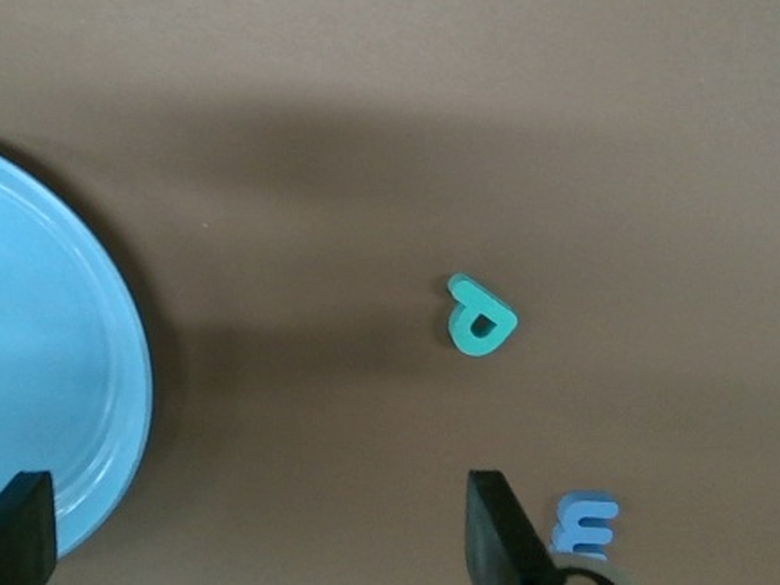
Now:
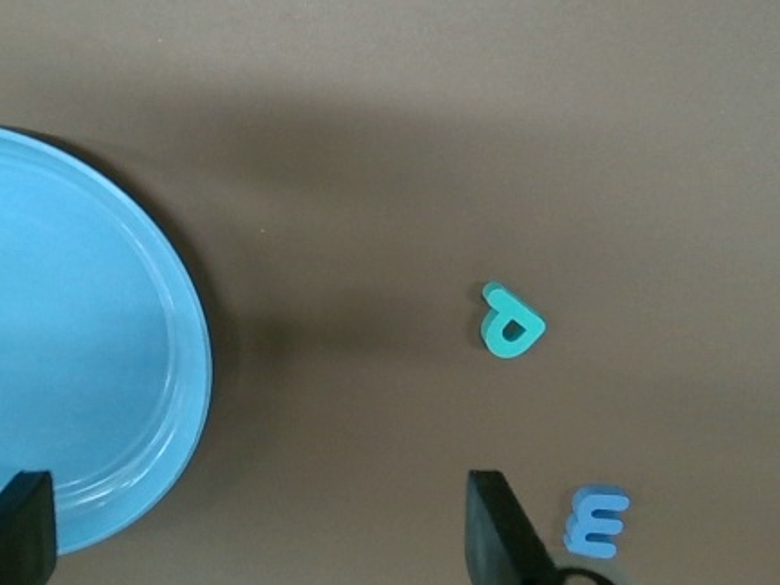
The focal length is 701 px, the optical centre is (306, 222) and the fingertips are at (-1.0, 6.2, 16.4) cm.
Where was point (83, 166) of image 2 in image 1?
[7, 164]
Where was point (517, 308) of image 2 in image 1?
[487, 302]
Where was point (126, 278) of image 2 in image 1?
[60, 285]
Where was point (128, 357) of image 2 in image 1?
[64, 371]
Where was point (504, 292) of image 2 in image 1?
[472, 285]
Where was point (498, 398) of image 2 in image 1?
[469, 399]
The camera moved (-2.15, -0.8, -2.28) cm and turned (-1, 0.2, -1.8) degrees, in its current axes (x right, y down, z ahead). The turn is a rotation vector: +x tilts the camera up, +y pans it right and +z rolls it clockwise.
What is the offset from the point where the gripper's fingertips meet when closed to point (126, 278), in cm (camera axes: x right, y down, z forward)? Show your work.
Same point in image 1: (60, 285)
Lens distortion: small
Corrected for the turn = (60, 285) rotated by (1, -0.2, 1.8) degrees = (56, 265)
Disparity in x = 56 - 126 = -70 px
Pixels from centre = 56 - 306 = -250 px
Depth = (focal length * move right - pixels from centre * move ahead) / disparity = (701 * (-2.15) - (-250) * (-2.28)) / (-70) = (-1507.15 - 570) / (-70) = -2077.15 / (-70) = 29.7 cm
Right of the camera = (x - centre x) * depth / focal length = (126 - 306) * 29.7 / 701 = -7.6 cm
Down from the camera = (y - centre y) * depth / focal length = (278 - 222) * 29.7 / 701 = 2.4 cm
Offset = (right, down, depth) - fingertips = (-7.6, 2.4, 29.7) - (-1.0, 6.2, 16.4) = (-6.6, -3.8, 13.3) cm
Between the fingers? no
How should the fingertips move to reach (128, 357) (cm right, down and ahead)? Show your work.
Same point in image 1: (64, 371)
Lens distortion: small
Corrected for the turn = (64, 371) rotated by (1, -0.2, 1.8) degrees = (58, 351)
Disparity in x = 58 - 128 = -70 px
Pixels from centre = 58 - 306 = -248 px
Depth = (focal length * move right - pixels from centre * move ahead) / disparity = (701 * (-2.15) - (-248) * (-2.28)) / (-70) = (-1507.15 - 565.44) / (-70) = -2072.59 / (-70) = 29.6 cm
Right of the camera = (x - centre x) * depth / focal length = (128 - 306) * 29.6 / 701 = -7.5 cm
Down from the camera = (y - centre y) * depth / focal length = (357 - 222) * 29.6 / 701 = 5.7 cm
Offset = (right, down, depth) - fingertips = (-7.5, 5.7, 29.6) - (-1.0, 6.2, 16.4) = (-6.5, -0.5, 13.2) cm
Between the fingers? no
